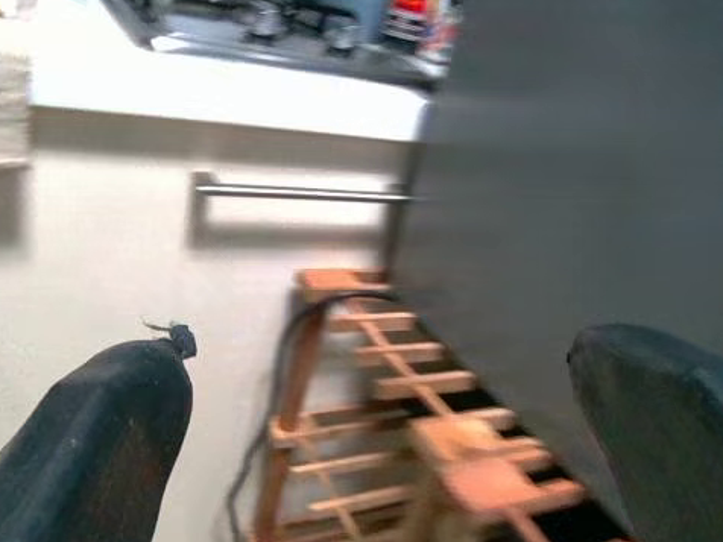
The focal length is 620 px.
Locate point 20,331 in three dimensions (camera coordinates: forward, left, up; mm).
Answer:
(461, 261, -47)

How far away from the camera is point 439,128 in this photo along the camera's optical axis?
0.47 metres

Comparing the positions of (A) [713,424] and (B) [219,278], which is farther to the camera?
(B) [219,278]

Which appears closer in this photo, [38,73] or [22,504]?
[22,504]

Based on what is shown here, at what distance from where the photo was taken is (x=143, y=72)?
42.5 centimetres

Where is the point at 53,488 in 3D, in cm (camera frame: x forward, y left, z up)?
(5.8, 3.0, -2.1)

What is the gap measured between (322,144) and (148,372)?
431mm

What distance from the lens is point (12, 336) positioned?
0.46 m

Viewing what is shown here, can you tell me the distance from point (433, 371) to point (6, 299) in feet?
1.08

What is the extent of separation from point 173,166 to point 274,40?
18.4cm

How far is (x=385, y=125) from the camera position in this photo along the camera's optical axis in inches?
20.28

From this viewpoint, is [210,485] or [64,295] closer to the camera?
[64,295]

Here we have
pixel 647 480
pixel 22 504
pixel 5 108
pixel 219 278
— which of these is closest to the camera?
pixel 22 504

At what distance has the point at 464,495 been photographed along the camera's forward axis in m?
0.36

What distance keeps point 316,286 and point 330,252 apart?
0.116 ft

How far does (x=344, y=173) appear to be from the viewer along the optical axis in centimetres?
51.5

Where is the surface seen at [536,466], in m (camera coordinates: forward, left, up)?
(0.387, -0.111, -0.124)

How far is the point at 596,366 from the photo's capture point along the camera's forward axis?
0.311 ft

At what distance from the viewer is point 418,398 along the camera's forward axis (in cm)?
48.8

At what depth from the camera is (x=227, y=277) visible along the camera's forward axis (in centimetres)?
52.1

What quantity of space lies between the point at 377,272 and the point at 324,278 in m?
0.05

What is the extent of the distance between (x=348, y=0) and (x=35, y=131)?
0.50 metres

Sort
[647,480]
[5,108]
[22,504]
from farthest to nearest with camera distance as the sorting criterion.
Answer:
[5,108], [647,480], [22,504]
